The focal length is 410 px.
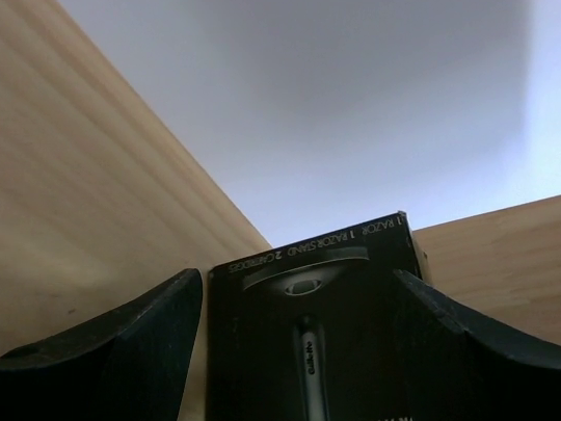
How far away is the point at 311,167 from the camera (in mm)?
301

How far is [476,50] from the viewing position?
23.2cm

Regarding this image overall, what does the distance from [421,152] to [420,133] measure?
19 mm

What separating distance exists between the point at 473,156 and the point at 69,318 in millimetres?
282

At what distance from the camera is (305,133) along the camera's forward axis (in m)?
0.28

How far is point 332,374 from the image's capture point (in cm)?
15.4

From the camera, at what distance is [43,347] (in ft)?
0.25

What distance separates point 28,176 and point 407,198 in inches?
10.93

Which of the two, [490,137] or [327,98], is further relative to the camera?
[490,137]

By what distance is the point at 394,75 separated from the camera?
0.24 m

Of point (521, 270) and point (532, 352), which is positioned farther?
point (521, 270)

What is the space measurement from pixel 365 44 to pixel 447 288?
0.14 meters

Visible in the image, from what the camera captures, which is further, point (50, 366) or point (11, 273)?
point (11, 273)

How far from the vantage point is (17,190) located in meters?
0.12

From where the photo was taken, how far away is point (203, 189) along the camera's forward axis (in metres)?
0.21

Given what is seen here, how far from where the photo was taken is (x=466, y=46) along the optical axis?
0.23m

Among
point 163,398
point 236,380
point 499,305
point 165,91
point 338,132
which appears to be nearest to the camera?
point 163,398

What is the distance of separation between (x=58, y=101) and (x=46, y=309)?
71 millimetres

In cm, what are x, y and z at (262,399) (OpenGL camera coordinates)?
(-0.7, -7.6, -16.2)

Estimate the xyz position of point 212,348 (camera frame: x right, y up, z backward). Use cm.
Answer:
(-3.0, -6.1, -18.1)

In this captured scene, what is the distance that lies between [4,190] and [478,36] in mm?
236

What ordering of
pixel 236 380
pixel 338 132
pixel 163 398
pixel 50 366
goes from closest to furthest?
pixel 50 366 < pixel 163 398 < pixel 236 380 < pixel 338 132

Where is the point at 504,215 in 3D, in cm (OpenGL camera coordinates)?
(13.7, -0.3, -24.5)
